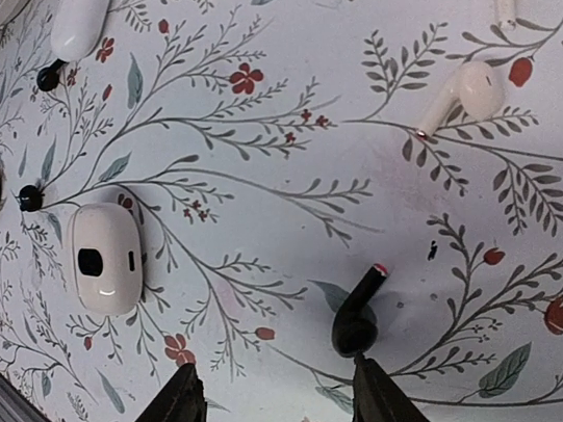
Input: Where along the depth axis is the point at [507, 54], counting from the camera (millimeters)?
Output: 92 mm.
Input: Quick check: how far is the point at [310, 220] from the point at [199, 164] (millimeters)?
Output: 53 mm.
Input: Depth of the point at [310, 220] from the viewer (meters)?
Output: 0.123 m.
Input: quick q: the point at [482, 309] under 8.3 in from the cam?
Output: Yes.
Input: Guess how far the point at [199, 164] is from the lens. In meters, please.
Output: 0.143 m.
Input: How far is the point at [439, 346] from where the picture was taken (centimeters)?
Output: 10.4 cm.
